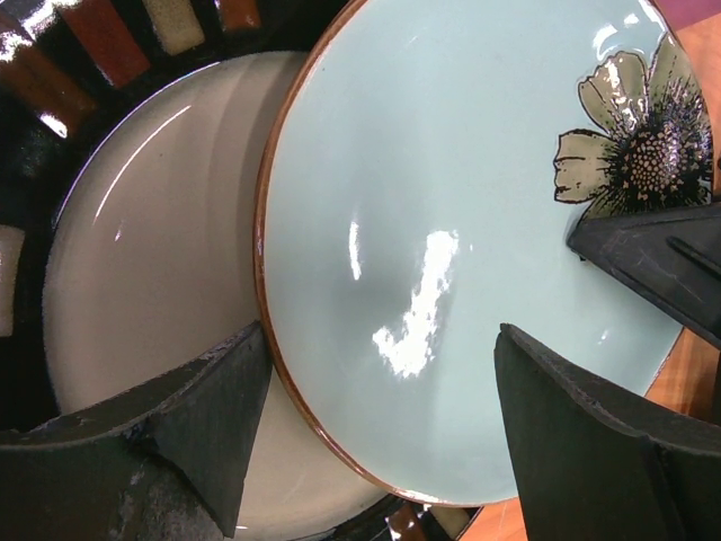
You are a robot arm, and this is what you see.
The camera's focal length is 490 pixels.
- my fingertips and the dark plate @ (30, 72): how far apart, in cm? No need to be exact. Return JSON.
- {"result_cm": 11}
